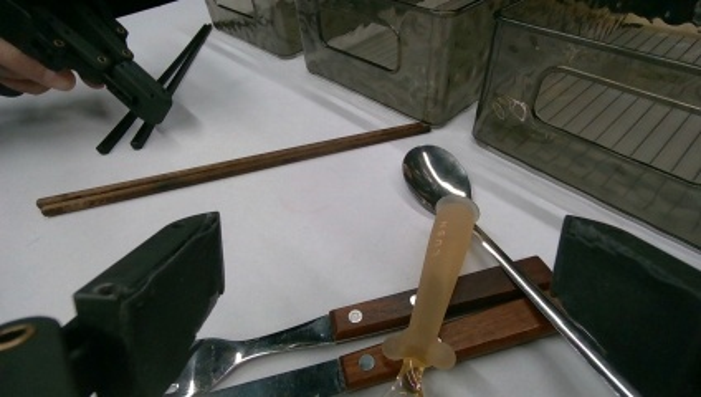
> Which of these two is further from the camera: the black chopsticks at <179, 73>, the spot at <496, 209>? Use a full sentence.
Ranking the black chopsticks at <179, 73> and the spot at <496, 209> by depth, the farther comes out as the black chopsticks at <179, 73>.
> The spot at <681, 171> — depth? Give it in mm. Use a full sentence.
In this image, the depth of the spot at <681, 171> is roughly 185 mm.
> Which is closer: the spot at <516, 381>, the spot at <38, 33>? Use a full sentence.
Between the spot at <516, 381> and the spot at <38, 33>, the lens is nearest to the spot at <516, 381>.
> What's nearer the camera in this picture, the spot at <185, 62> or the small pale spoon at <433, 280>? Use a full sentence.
Looking at the spot at <185, 62> and the small pale spoon at <433, 280>, the camera sits closer to the small pale spoon at <433, 280>.
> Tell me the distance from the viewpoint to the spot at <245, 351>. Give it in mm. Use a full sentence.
The spot at <245, 351> lies at roughly 145 mm from the camera.
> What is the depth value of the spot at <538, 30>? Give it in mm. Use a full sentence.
The depth of the spot at <538, 30> is 165 mm.
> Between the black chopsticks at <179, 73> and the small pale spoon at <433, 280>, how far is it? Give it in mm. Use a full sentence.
Going straight from the small pale spoon at <433, 280> to the black chopsticks at <179, 73> covers 311 mm.
